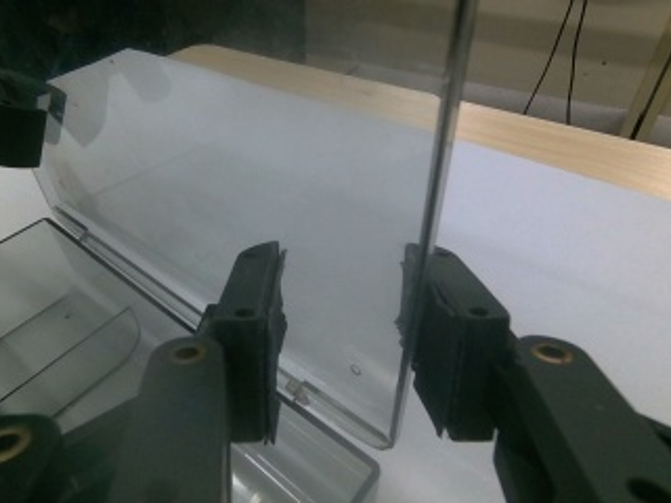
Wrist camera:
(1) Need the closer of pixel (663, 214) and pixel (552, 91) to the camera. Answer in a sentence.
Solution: Between pixel (663, 214) and pixel (552, 91), the lens is nearest to pixel (663, 214).
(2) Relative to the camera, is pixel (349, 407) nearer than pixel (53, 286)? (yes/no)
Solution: yes
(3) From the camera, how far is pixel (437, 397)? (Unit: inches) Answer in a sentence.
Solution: As far as I can tell, pixel (437, 397) is 3.2 inches from the camera.
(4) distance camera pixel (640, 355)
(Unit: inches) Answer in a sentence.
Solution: Pixel (640, 355) lies at roughly 7.5 inches from the camera.
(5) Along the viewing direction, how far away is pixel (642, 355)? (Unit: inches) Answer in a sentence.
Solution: In camera coordinates, pixel (642, 355) has a depth of 7.5 inches.
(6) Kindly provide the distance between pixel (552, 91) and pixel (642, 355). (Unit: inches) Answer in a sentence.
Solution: The straight-line distance between pixel (552, 91) and pixel (642, 355) is 51.2 inches.
